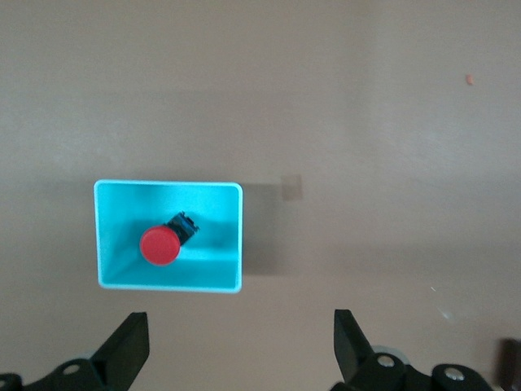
Q1. What's the offset between my fingertips and the red button at 159,244, per axis of my own frame (centimetres)? Use signs: + is left and down and forward.
A1. +8.7, -0.8, +13.3

